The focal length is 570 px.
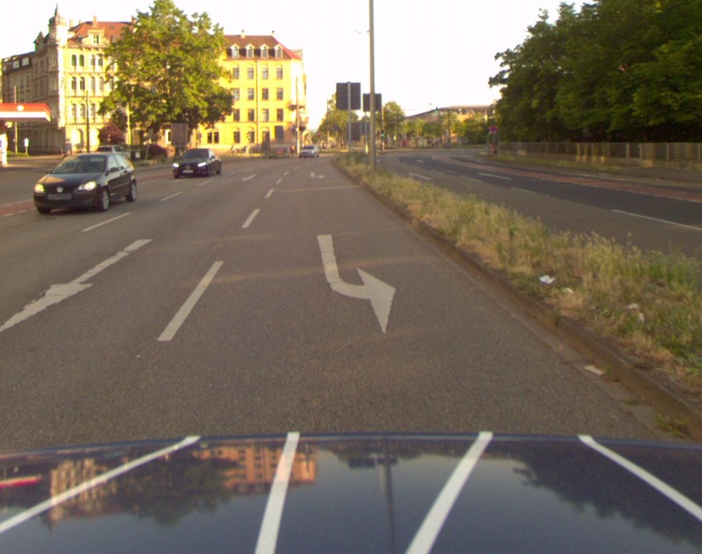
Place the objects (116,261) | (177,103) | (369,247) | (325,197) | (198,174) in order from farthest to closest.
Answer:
(177,103) → (198,174) → (325,197) → (369,247) → (116,261)

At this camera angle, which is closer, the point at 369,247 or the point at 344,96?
the point at 369,247

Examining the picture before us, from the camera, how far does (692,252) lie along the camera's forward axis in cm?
878

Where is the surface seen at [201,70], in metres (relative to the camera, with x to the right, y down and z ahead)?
(-15.16, -20.28, 52.77)

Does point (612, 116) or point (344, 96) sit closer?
point (612, 116)

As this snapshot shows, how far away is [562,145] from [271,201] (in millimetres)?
33268

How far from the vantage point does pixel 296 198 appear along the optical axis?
1666cm

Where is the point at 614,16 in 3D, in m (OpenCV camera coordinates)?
(14.92, -14.84, 31.78)

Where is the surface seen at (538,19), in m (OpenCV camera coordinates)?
(13.34, -18.44, 39.56)

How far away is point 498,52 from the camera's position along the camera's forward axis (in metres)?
46.2

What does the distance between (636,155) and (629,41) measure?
20.8 feet

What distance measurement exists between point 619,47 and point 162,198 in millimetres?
29022

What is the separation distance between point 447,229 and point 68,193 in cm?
884

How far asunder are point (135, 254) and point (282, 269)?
263cm

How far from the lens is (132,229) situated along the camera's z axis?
36.5 feet

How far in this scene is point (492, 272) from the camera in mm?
6590

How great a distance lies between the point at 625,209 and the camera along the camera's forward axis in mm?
13687

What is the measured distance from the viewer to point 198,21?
5114 centimetres

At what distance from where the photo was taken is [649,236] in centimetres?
1006

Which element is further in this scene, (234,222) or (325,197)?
(325,197)

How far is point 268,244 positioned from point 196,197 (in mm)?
9120

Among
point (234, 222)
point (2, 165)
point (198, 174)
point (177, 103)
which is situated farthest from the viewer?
point (177, 103)

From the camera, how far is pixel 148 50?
48045 millimetres
